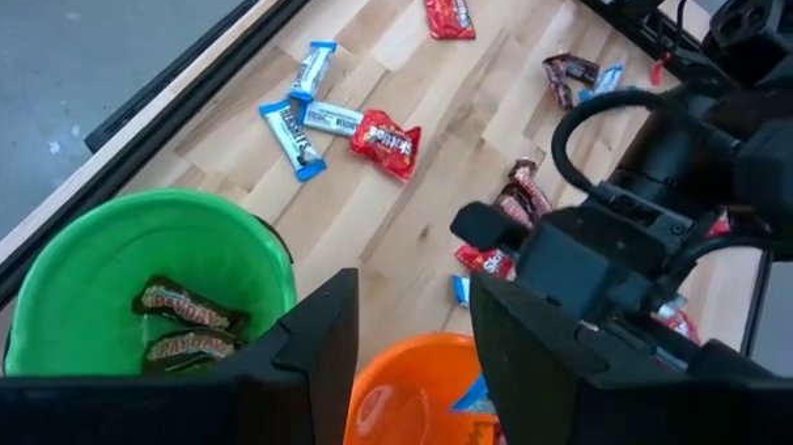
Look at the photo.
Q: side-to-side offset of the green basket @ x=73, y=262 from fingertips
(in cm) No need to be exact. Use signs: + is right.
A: -21
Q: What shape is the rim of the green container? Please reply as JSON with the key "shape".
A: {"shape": "round"}
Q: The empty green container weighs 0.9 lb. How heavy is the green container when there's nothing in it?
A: 0.9 lb
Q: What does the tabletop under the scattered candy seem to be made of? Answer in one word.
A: Wood
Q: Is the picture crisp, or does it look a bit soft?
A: A bit soft
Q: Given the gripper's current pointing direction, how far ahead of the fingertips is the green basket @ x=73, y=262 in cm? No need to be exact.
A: 15
